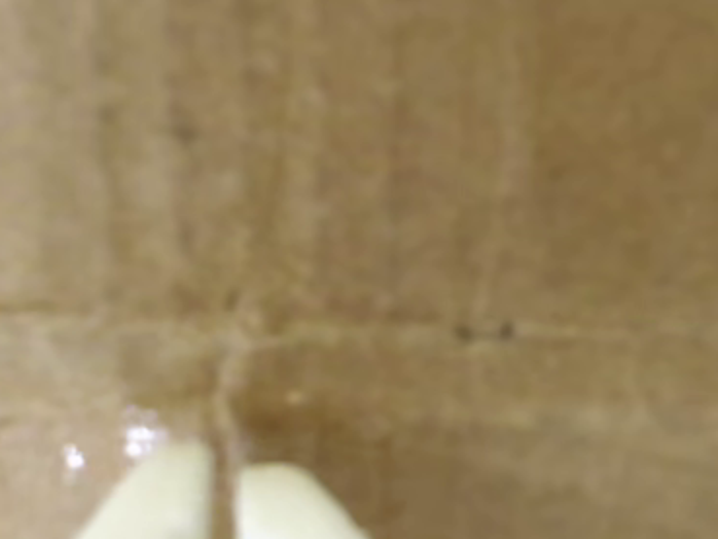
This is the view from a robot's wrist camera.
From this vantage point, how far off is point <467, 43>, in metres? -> 0.098 meters.
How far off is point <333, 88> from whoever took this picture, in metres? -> 0.099 meters.
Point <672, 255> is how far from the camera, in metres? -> 0.106 meters.
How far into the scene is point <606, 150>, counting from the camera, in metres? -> 0.102 meters.
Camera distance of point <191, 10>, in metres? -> 0.098 meters.
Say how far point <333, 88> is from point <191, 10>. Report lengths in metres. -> 0.009 meters.
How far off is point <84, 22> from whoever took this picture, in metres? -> 0.099 meters.
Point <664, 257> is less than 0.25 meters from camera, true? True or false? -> True.
